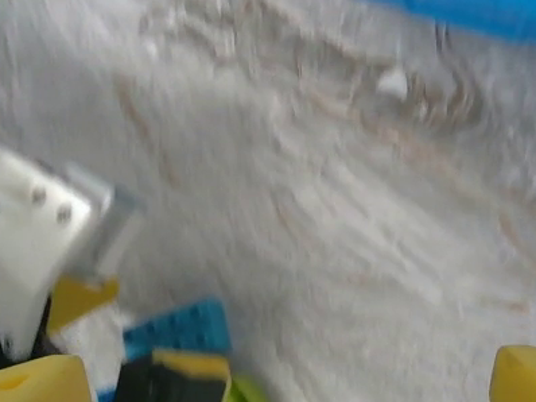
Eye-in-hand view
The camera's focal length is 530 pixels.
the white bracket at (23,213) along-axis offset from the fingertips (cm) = 12
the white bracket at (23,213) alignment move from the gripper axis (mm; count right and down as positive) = [-106, 33]
